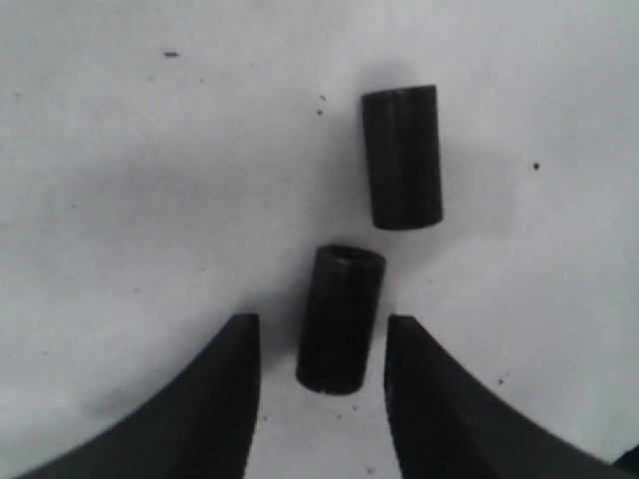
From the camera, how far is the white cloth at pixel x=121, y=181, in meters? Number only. 0.110
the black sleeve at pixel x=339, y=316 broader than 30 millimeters No.
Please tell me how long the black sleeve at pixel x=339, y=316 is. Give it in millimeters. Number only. 37
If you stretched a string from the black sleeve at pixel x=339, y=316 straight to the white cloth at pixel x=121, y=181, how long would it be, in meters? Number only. 0.059
